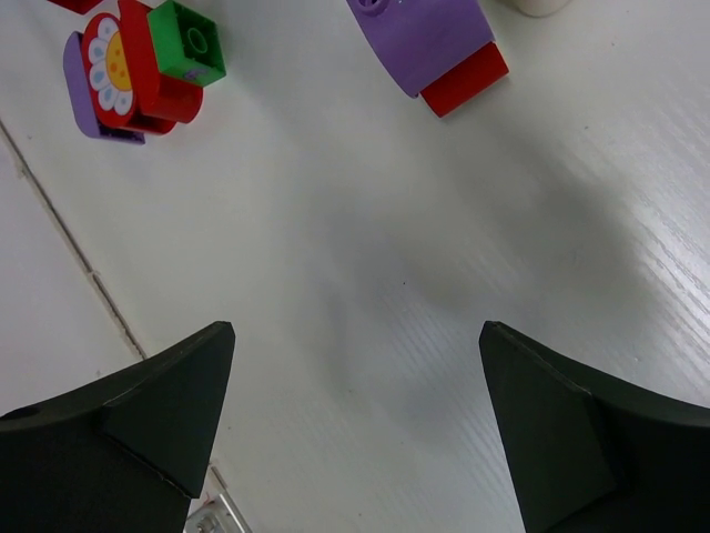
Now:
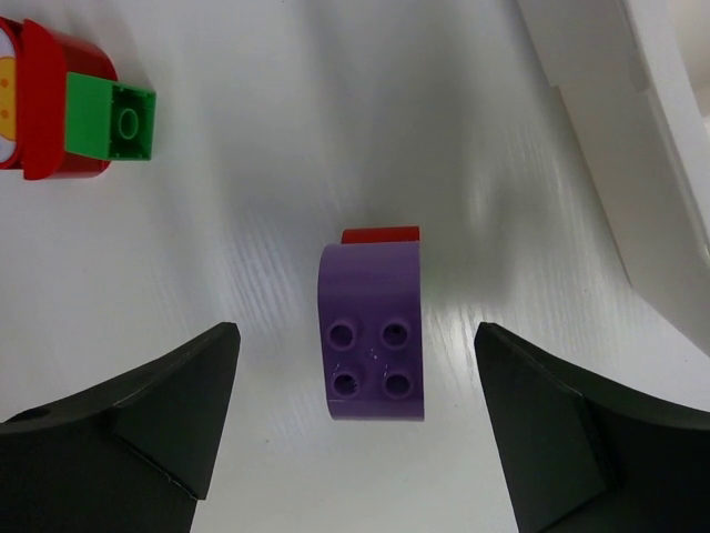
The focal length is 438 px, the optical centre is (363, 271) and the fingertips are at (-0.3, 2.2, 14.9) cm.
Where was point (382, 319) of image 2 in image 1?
out of view
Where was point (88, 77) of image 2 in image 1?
[158, 8]
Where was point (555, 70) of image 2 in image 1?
out of view
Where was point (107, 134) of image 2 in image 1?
[181, 45]
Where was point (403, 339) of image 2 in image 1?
out of view
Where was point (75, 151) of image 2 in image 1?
[166, 70]
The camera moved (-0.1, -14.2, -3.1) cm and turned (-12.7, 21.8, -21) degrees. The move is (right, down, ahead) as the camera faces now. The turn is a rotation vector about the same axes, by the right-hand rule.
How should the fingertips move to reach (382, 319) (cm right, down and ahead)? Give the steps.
Same point in image 1: out of view, so can't triangulate
Depth ≈ 13.2 cm
Right of the camera = (x - centre x) × depth / focal length = (382 - 363) × 13.2 / 438 = 0.6 cm
Down from the camera = (y - centre y) × depth / focal length = (319 - 271) × 13.2 / 438 = 1.4 cm
From the fingertips = (right, down, depth) - fingertips = (0.6, 1.4, 13.2) - (-0.3, 2.2, 14.9) = (0.9, -0.8, -1.7) cm
Would closing now pinch that exact spot? maybe
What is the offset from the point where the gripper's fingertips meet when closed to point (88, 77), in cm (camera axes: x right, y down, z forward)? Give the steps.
Same point in image 1: (158, 8)
Lens distortion: small
Corrected for the turn = (158, 8) rotated by (12.7, -21.8, 21) degrees = (23, -398)
Parallax in y = -398 - 77 = -475 px
Pixels from centre = -398 - 271 = -669 px
Depth = (focal length × move down - pixels from centre × move ahead) / parallax = (438 × (-14.2) - (-669) × (-3.1)) / (-475) = (-6219.6 - 2073.9) / (-475) = -8293.5 / (-475) = 17.5 cm
Right of the camera ≈ -11.2 cm
Down from the camera ≈ -7.9 cm
From the fingertips = (right, down, depth) - fingertips = (-11.2, -7.9, 17.5) - (-0.3, 2.2, 14.9) = (-10.9, -10.1, 2.6) cm
Would closing now pinch that exact spot? no
